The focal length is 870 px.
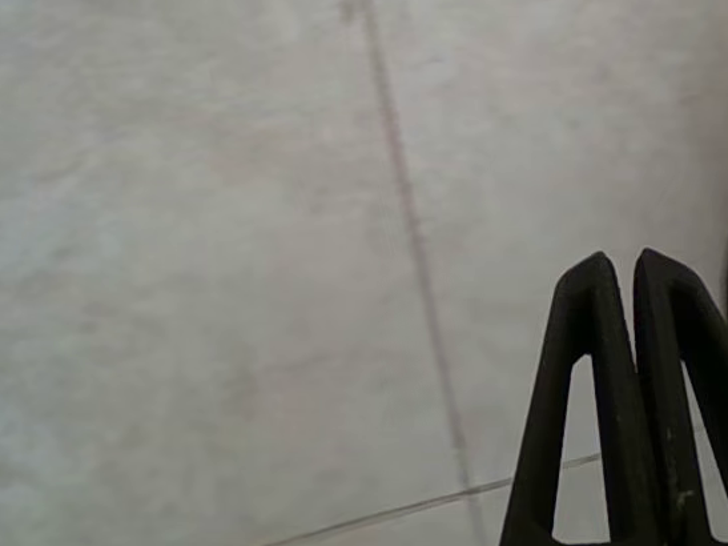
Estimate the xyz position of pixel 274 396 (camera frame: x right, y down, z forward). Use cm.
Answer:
(-3.2, 4.7, 34.5)

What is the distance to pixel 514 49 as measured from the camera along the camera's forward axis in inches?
13.93

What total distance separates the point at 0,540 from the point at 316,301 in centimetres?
13.8

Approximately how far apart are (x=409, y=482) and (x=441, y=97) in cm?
15.4

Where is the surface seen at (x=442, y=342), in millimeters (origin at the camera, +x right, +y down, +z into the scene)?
(32, 28, 350)

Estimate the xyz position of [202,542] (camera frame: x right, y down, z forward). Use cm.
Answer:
(-5.9, 10.2, 34.1)

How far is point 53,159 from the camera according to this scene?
337 millimetres

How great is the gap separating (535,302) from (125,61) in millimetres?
177

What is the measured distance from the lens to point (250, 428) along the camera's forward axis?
344mm

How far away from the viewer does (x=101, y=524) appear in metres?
0.339

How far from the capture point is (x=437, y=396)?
0.350 meters

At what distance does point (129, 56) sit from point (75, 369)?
11.4 centimetres

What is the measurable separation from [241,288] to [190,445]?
6.2 centimetres

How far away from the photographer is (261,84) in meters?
0.344

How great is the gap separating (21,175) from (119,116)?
1.51 inches

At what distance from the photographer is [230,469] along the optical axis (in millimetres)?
343

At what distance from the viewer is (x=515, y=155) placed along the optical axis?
354 mm

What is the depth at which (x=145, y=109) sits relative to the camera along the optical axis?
341 millimetres
